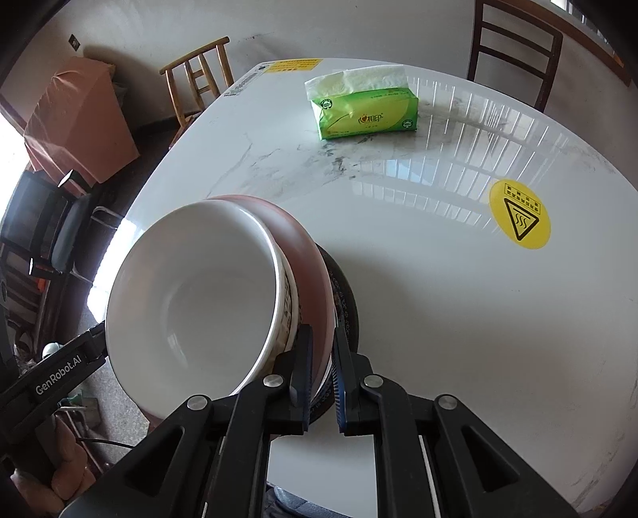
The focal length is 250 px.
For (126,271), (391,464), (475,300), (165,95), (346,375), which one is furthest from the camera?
(165,95)

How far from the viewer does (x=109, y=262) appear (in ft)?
1.067

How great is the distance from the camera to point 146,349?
127mm

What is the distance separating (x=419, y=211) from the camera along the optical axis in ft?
0.787

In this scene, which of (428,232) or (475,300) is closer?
(475,300)

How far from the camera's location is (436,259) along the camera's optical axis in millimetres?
220

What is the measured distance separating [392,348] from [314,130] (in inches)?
11.81

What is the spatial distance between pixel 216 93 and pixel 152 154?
1.016m

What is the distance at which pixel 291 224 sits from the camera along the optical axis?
129mm

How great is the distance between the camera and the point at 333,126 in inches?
10.51

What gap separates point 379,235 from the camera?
0.239 metres

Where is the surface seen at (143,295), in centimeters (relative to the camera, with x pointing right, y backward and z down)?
(-11.6, -13.4, 1.6)

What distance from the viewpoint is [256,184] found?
29.6cm

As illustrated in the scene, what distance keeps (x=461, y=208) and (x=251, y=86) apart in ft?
1.602

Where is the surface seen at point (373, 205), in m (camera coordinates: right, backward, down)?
(0.060, -0.252, -0.070)

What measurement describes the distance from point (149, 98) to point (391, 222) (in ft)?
7.051

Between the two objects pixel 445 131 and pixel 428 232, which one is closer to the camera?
pixel 428 232

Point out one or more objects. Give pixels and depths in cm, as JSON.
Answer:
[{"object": "green tissue pack", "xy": [364, 110], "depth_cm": 24.6}, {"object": "round yellow warning sticker", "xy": [519, 218], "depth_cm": 21.2}]
